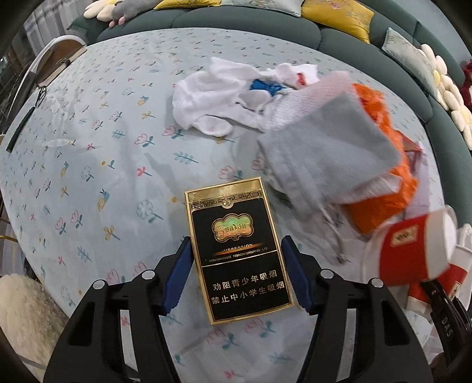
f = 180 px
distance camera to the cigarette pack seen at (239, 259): 106 mm
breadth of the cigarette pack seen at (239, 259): 54 mm
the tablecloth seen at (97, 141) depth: 164 mm
